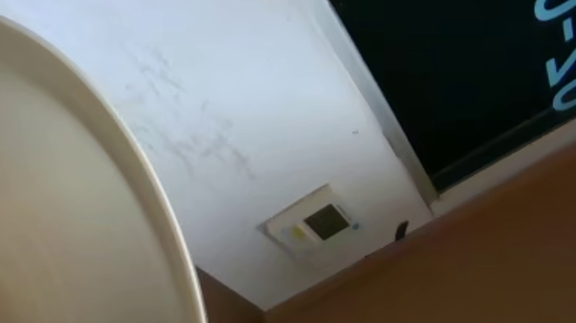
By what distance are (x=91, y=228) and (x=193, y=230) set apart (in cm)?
66.6

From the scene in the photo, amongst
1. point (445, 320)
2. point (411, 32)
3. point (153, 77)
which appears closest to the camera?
point (153, 77)

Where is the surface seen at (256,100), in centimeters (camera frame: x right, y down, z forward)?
(-4.2, -7.7, 63.8)

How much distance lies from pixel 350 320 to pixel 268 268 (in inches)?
6.77

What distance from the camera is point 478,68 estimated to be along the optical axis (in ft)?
2.427

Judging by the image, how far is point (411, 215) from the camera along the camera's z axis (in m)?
0.905

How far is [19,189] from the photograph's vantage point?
0.378 ft

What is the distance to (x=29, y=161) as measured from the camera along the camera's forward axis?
0.113 meters

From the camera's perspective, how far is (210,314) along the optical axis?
0.774 metres

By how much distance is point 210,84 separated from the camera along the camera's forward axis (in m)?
0.602

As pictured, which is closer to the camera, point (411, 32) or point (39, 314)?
point (39, 314)

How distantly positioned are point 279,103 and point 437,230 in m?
0.437

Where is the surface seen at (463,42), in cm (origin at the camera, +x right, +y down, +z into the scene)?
(22.3, -15.4, 70.3)

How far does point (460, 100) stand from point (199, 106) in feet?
1.270

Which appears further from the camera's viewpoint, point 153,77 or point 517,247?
point 517,247

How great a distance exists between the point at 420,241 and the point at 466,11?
42.1 centimetres

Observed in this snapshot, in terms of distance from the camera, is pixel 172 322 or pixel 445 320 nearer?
pixel 172 322

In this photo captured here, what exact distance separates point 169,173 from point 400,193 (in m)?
0.393

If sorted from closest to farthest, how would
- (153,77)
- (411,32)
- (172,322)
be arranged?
1. (172,322)
2. (153,77)
3. (411,32)

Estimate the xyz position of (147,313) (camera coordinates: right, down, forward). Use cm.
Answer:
(-3.2, 3.5, 10.8)

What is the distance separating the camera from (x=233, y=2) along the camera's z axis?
545 mm

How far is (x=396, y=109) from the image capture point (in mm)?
744

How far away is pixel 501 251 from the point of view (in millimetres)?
860
